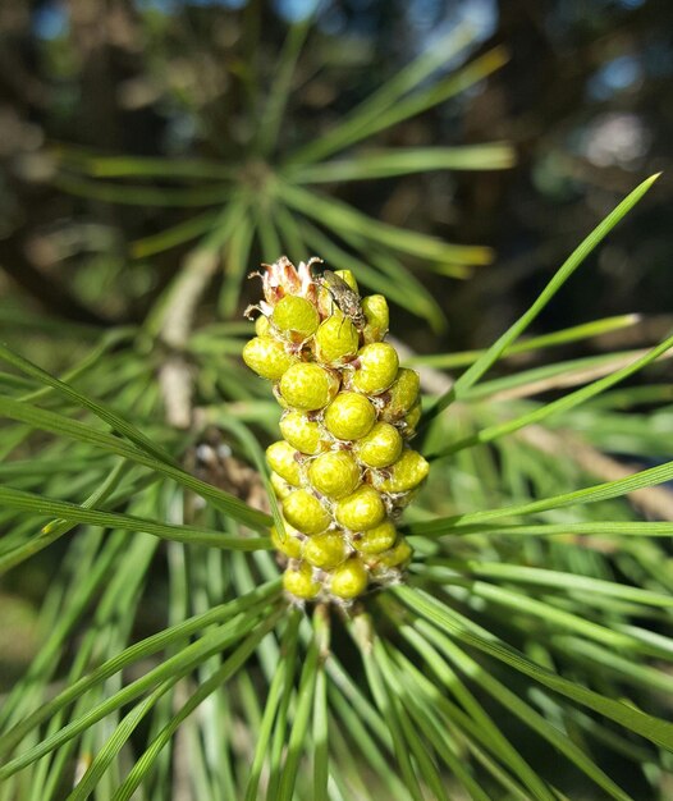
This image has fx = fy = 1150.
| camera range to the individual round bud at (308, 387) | 4.3 in. |
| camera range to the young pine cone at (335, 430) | 4.4 in. |
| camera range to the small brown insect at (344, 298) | 4.3 in. |
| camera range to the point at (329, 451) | 4.5 in. |
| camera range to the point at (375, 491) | 4.5 in. |
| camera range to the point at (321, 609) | 4.9 in. |
